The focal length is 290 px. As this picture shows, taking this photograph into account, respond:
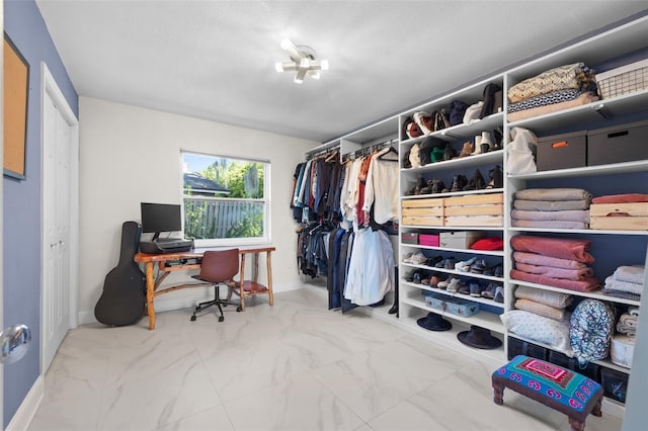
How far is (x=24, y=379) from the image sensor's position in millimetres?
1566

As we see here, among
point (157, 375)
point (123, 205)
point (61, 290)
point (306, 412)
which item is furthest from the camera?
point (123, 205)

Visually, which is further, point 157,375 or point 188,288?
point 188,288

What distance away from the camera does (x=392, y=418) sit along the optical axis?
5.31 ft

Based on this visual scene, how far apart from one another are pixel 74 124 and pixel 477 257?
4139 millimetres

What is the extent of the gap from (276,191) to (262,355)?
8.15 feet

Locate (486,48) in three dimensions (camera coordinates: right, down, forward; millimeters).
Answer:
(1214, -1252, 2141)

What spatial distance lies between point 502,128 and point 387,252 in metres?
1.59

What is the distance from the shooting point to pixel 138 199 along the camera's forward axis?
3270 mm

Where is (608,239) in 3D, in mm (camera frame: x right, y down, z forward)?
(1942, 163, 1960)

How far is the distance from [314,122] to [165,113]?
71.2 inches

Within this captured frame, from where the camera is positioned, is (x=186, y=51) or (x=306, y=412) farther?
(x=186, y=51)

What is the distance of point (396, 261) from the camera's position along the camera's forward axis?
340cm

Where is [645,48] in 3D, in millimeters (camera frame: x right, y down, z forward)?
(2048, -1068, 1826)

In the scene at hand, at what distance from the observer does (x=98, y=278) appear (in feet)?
9.99

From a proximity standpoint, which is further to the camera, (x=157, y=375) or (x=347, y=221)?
(x=347, y=221)

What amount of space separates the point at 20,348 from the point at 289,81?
2.59m

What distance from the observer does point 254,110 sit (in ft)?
11.1

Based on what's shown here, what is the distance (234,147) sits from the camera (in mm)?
3898

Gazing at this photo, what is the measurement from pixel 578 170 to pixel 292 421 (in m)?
2.31

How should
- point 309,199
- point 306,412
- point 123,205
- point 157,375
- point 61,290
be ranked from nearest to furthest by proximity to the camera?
1. point 306,412
2. point 157,375
3. point 61,290
4. point 123,205
5. point 309,199

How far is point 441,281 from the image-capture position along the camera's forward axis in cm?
266

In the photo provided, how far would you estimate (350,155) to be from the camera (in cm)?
371
